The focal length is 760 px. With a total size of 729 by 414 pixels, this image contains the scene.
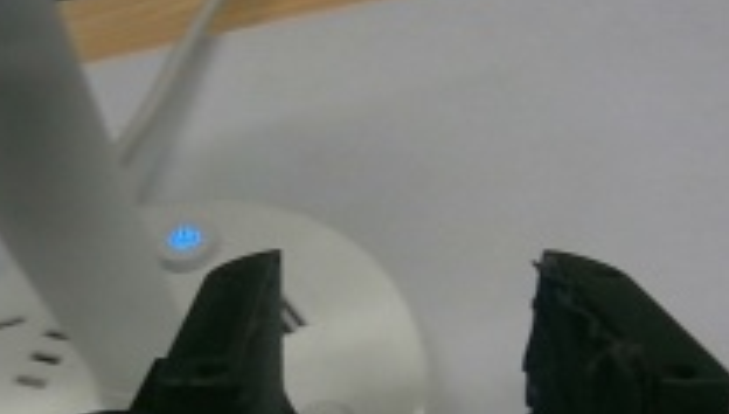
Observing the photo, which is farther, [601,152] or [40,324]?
[601,152]

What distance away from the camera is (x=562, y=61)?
0.922 feet

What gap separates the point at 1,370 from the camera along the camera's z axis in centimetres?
16.3

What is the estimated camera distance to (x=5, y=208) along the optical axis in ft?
0.371

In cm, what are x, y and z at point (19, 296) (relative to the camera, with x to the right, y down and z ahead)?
(-8.3, 2.2, 17.9)

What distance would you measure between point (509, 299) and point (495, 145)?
6.4cm

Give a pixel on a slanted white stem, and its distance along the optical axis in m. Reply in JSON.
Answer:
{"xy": [8, 131], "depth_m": 0.104}

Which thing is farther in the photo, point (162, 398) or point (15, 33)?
point (15, 33)

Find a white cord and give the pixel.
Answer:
(187, 47)

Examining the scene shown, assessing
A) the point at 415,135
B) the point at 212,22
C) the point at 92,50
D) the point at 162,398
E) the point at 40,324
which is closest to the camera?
the point at 162,398

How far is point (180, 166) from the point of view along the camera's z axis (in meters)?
0.257

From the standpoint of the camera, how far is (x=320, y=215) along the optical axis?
0.235m

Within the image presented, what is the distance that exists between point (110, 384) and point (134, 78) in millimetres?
176

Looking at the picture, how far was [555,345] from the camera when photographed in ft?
0.318

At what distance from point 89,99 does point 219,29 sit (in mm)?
215

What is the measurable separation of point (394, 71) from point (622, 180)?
0.093 m

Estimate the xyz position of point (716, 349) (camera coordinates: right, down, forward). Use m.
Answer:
(0.088, 0.036, 0.190)

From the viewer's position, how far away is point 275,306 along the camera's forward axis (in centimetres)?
10.0

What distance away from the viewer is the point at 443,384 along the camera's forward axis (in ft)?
0.617
